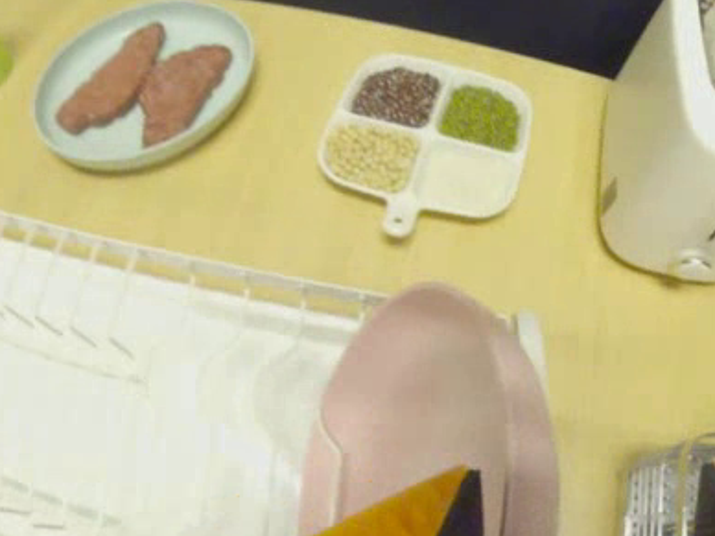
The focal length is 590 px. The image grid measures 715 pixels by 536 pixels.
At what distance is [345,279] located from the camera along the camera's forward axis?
42.2 centimetres

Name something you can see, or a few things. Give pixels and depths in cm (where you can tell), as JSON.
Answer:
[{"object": "small shiny basket", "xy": [662, 509], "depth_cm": 28.1}, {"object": "wooden table", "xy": [671, 361], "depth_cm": 38.8}, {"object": "pale green dish", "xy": [85, 131]}, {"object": "white divided tray", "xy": [426, 144], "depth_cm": 48.3}, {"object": "white toaster", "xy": [699, 159], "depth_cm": 31.1}, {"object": "white wire dish rack", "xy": [45, 398]}]

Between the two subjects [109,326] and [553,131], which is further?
[553,131]

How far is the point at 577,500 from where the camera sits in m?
0.344

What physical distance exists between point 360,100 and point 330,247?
0.168 m

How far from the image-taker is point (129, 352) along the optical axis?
1.284ft

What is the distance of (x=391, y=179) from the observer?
0.465 metres

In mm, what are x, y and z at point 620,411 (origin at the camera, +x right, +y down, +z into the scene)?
(174, 117, 370)

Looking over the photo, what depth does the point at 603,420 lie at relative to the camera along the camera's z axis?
14.49 inches

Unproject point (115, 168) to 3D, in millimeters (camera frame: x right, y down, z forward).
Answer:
(-214, -88, 465)

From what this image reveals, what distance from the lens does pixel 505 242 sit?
0.446 metres

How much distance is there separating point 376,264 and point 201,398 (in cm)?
16.6

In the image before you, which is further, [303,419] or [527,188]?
[527,188]

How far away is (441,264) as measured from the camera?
0.433 metres

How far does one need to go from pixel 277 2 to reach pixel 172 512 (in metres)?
0.610

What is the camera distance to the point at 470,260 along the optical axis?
436mm

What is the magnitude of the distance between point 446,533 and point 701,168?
1.009 ft

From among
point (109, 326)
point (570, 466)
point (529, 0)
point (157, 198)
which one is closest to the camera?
point (570, 466)
